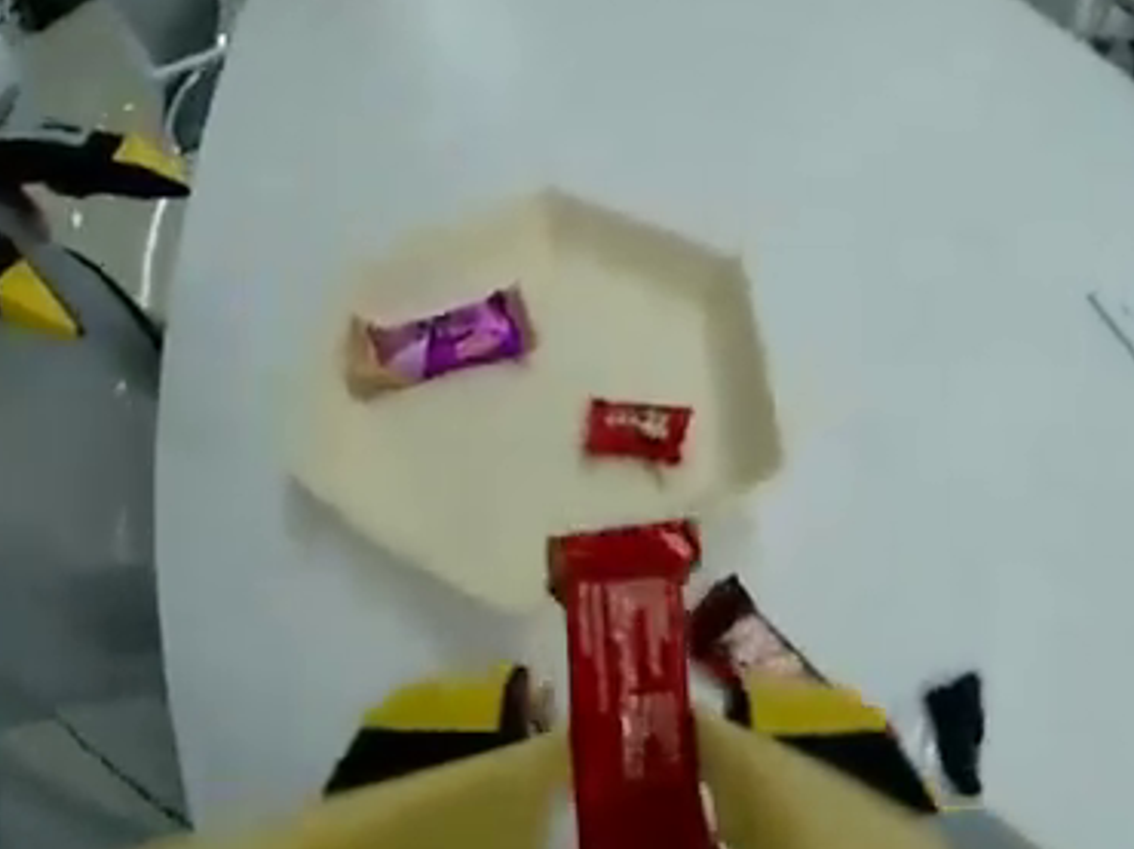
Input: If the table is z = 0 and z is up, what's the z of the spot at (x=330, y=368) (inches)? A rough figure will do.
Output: 1 inch
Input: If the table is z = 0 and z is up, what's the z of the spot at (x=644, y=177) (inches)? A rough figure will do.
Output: 0 inches
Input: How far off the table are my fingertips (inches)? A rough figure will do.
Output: 4 inches
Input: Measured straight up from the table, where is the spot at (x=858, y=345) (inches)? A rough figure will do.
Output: 0 inches
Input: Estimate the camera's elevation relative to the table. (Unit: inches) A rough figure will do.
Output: 10 inches
